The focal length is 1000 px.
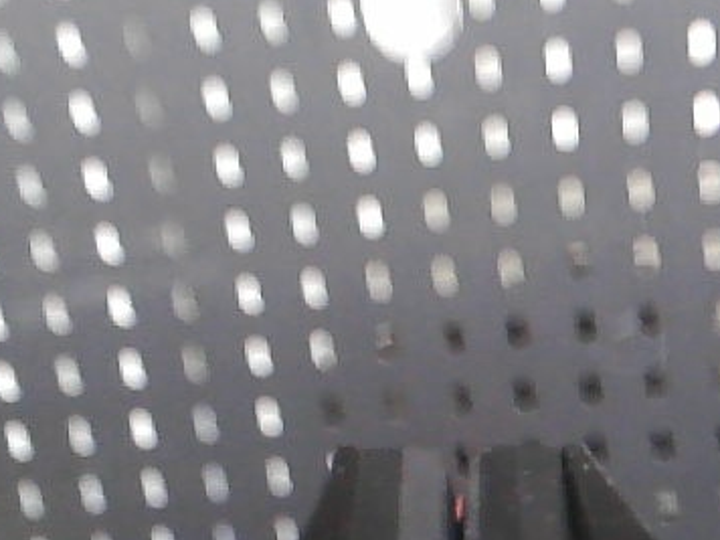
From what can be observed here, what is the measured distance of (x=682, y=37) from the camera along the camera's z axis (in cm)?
21.6

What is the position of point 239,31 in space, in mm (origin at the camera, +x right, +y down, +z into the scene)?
(-27, -55, 232)

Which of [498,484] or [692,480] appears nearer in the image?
[498,484]

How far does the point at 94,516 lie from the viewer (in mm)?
262

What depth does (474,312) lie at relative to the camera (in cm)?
23.7

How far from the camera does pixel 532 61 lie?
8.76 inches

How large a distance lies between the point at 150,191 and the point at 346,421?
7.2 cm

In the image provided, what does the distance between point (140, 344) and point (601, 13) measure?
134mm

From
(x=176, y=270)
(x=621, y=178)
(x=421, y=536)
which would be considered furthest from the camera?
(x=176, y=270)

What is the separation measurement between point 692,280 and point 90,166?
0.472 ft

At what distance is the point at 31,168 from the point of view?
0.809ft

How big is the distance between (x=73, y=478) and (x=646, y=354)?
0.474ft

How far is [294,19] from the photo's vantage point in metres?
0.229

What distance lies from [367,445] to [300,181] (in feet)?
0.218

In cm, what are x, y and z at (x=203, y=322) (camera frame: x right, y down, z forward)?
(-3.8, 1.3, 24.7)

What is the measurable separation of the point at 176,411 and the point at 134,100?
0.076 meters

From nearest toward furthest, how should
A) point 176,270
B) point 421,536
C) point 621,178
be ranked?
1. point 421,536
2. point 621,178
3. point 176,270

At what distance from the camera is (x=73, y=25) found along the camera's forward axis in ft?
0.780

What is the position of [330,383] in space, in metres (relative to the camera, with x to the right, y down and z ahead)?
(-0.007, 0.027, 0.245)

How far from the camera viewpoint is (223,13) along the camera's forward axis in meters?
0.231

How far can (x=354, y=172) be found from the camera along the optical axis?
234 millimetres

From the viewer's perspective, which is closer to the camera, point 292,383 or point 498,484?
point 498,484

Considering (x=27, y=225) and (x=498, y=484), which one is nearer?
(x=498, y=484)
